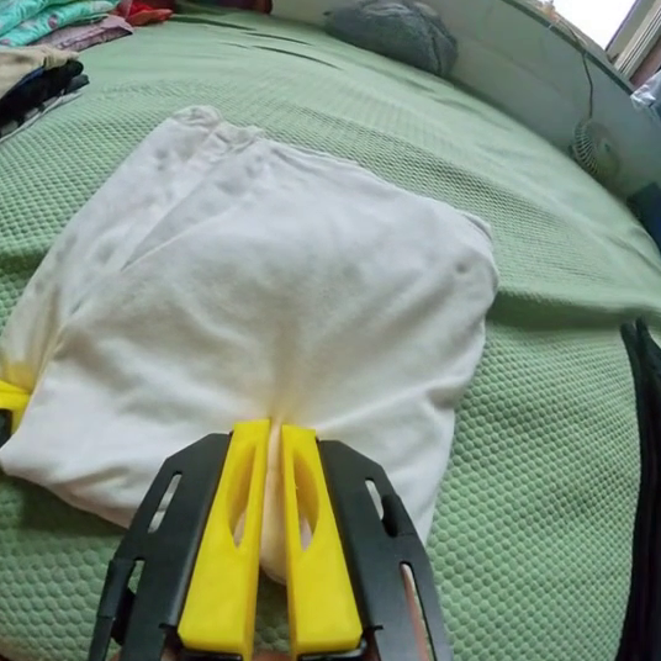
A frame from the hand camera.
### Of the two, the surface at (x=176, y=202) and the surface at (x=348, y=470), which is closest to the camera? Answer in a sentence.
Comparing the surface at (x=176, y=202) and the surface at (x=348, y=470), the smaller distance from the camera belongs to the surface at (x=348, y=470).

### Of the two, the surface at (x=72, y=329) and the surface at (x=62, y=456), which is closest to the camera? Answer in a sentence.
Comparing the surface at (x=72, y=329) and the surface at (x=62, y=456), the smaller distance from the camera belongs to the surface at (x=62, y=456).

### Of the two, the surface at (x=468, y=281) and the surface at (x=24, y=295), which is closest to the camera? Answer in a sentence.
Comparing the surface at (x=468, y=281) and the surface at (x=24, y=295), the smaller distance from the camera belongs to the surface at (x=24, y=295).

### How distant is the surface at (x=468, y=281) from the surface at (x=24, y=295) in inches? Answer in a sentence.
A string stretched from the surface at (x=24, y=295) to the surface at (x=468, y=281) would measure 10.3 in.

